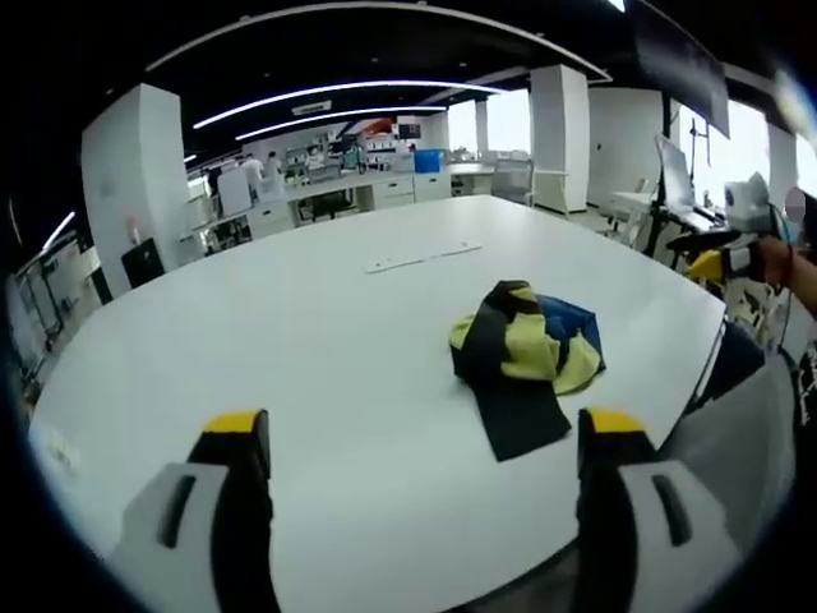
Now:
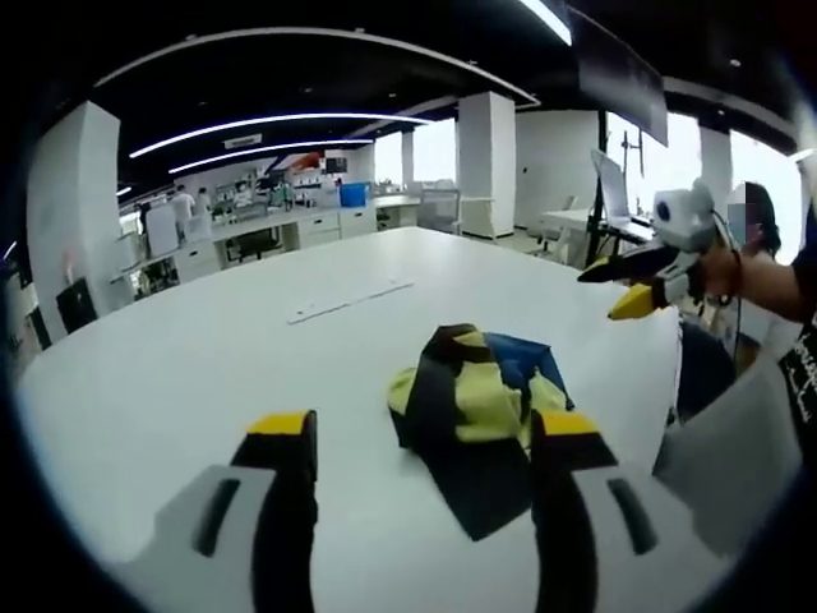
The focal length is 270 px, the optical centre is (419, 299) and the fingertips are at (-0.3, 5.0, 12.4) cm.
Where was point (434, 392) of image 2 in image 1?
[488, 334]
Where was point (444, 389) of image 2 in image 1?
[497, 332]
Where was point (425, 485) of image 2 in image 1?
[470, 409]
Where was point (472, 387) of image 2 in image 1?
[520, 332]
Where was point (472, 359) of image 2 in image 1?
[524, 311]
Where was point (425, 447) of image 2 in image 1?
[474, 378]
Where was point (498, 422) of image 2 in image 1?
[537, 364]
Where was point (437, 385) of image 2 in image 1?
[491, 328]
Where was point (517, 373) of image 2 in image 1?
[560, 328]
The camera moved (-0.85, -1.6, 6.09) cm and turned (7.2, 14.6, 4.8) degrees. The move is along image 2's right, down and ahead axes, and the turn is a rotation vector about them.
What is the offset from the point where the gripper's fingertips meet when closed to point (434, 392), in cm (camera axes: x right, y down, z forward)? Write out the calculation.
Same point in image 1: (488, 334)
Lens distortion: too large to triangulate
Depth ≈ 24.4 cm
Right of the camera ≈ 1.4 cm
Down from the camera ≈ 8.8 cm
From the fingertips = (right, down, depth) − fingertips = (1.4, 8.8, 24.4) − (-0.3, 5.0, 12.4) = (1.7, 3.8, 12.0) cm
Between the fingers? no
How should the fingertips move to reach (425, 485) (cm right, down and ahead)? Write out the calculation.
Same point in image 1: (470, 409)
Lens distortion: too large to triangulate
Depth ≈ 20.3 cm
Right of the camera ≈ 0.5 cm
Down from the camera ≈ 17.0 cm
From the fingertips = (right, down, depth) − fingertips = (0.5, 17.0, 20.3) − (-0.3, 5.0, 12.4) = (0.8, 12.0, 7.9) cm
Between the fingers? no
